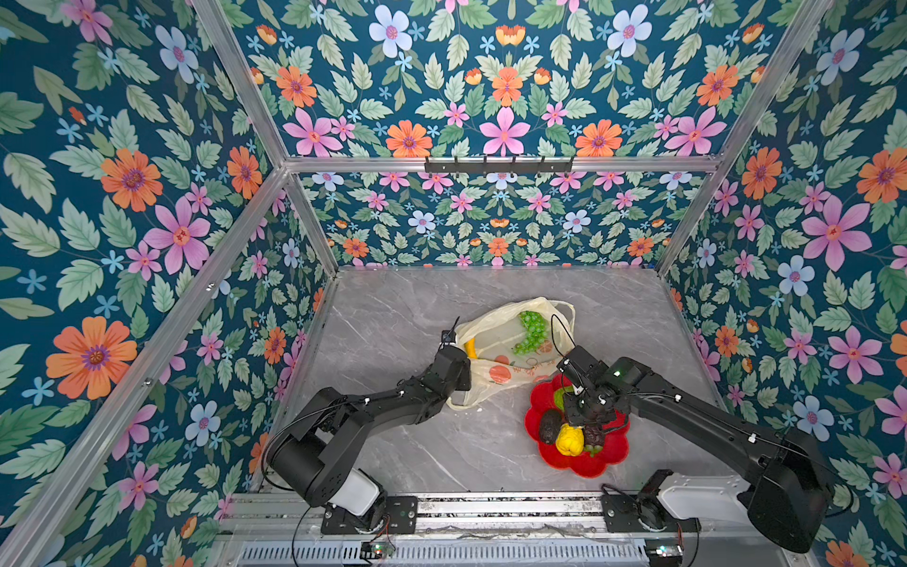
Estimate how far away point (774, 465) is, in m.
0.413
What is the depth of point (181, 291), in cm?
65.6
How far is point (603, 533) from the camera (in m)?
0.744
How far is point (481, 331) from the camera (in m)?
0.954
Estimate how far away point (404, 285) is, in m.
1.193
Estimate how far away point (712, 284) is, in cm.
101.6
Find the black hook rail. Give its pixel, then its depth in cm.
(483, 168), 93.7 cm
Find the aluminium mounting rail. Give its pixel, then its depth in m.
(468, 519), 0.757 m
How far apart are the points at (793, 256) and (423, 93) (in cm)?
90.9
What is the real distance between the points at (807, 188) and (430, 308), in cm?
97.4
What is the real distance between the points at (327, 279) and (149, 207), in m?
0.666
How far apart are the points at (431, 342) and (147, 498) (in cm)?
65.3
